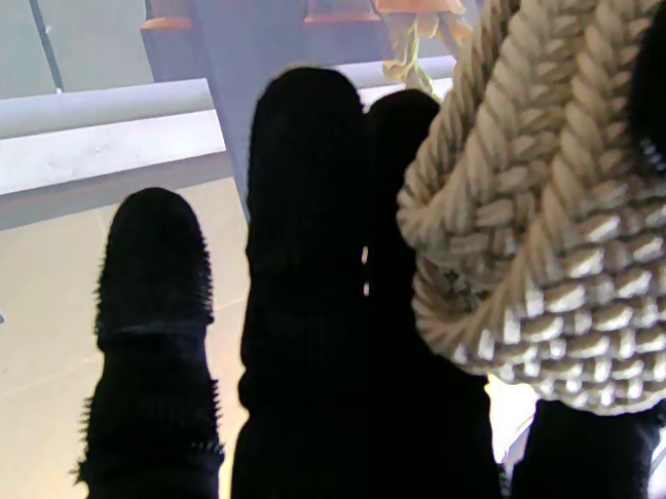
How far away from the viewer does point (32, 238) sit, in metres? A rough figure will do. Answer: Somewhere near 0.30 m.
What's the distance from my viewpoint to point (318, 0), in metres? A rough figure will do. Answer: About 0.41 m.
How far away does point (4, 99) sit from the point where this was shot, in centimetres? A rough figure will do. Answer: The camera is 29 cm from point (4, 99).
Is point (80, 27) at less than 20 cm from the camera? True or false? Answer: False
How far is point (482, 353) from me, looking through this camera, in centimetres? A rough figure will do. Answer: Point (482, 353) sits about 9 cm away.
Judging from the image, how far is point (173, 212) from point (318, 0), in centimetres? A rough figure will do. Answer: Roughly 34 cm.
